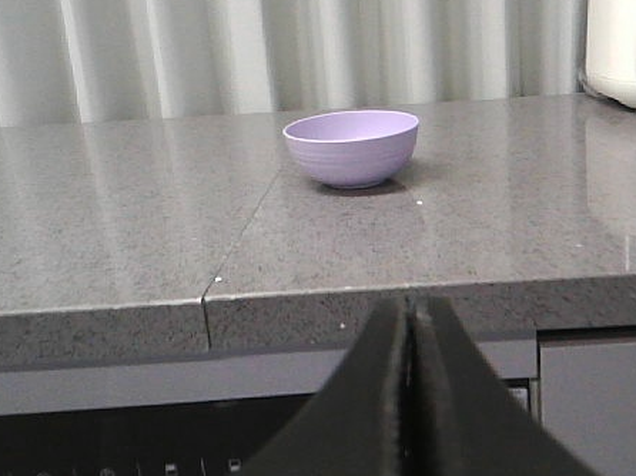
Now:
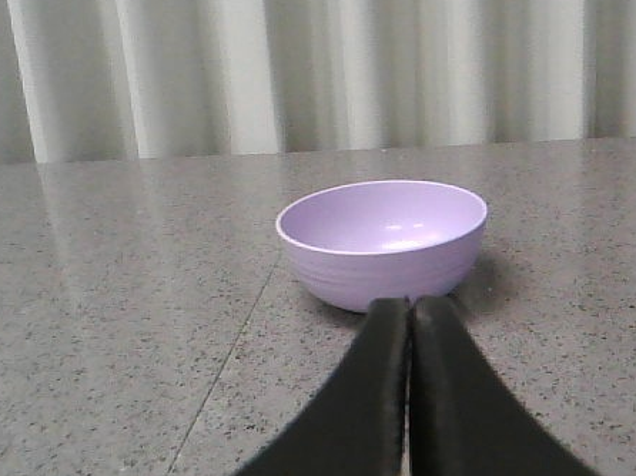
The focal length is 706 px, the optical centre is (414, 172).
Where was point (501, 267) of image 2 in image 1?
[432, 165]
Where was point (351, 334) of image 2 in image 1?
[332, 197]
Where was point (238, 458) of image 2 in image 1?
[271, 242]
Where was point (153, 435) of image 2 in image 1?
[219, 237]
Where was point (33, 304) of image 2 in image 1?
[119, 192]
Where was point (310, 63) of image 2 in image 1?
[296, 42]
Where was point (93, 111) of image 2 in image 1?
[124, 82]
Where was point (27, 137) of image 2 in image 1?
[71, 104]
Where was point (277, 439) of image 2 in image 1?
on the gripper
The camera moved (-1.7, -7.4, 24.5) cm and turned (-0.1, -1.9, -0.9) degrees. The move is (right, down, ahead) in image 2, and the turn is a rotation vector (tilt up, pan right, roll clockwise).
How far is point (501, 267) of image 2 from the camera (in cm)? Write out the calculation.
Same point in image 1: (432, 165)
Lens distortion: small
Corrected for the turn = (432, 165) rotated by (0.1, 1.9, 0.9) degrees = (456, 164)
Parallax in y = 164 - 267 = -103 px
Pixels from centre = 164 - 172 = -8 px
Depth = (focal length × move down - pixels from centre × move ahead) / parallax = (706 × (-7.4) - (-8) × 24.5) / (-103) = (-5224.4 - (-196)) / (-103) = -5028.4 / (-103) = 48.8 cm
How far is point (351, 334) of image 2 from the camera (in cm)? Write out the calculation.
Same point in image 1: (332, 197)
Lens distortion: small
Corrected for the turn = (332, 197) rotated by (0.1, 1.9, 0.9) degrees = (355, 195)
Parallax in y = 195 - 334 = -139 px
Pixels from centre = 195 - 172 = 23 px
Depth = (focal length × move down - pixels from centre × move ahead) / parallax = (706 × (-7.4) - 23 × 24.5) / (-139) = (-5224.4 - 563.5) / (-139) = -5787.9 / (-139) = 41.6 cm
